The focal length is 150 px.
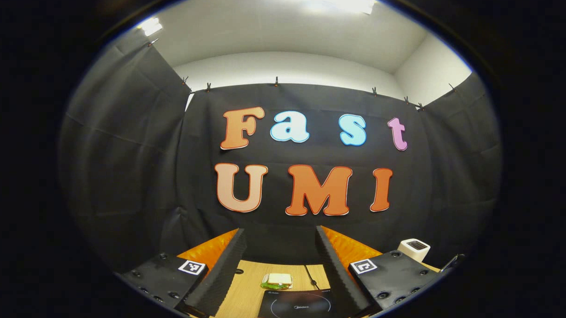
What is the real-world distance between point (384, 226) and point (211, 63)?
376.1 centimetres

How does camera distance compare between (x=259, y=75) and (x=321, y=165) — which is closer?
(x=321, y=165)

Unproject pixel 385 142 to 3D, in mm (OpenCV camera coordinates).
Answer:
(682, -131, 811)

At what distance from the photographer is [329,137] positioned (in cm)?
86.2

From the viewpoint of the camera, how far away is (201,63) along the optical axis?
2.223 m

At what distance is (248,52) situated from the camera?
2.203 metres

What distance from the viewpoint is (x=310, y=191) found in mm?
786

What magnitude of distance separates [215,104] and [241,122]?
0.338m

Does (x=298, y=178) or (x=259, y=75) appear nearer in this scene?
(x=298, y=178)

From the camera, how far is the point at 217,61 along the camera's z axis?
2.206 m

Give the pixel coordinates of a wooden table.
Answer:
(249, 283)

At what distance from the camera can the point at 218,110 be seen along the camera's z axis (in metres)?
1.006

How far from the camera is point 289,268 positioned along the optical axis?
0.599 m

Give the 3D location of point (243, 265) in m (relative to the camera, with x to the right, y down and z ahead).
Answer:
(-0.208, 0.651, 0.586)

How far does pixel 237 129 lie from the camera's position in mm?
935

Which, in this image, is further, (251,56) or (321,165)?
(251,56)

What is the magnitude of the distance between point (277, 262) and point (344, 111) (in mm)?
1202

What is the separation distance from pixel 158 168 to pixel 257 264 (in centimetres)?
85.0
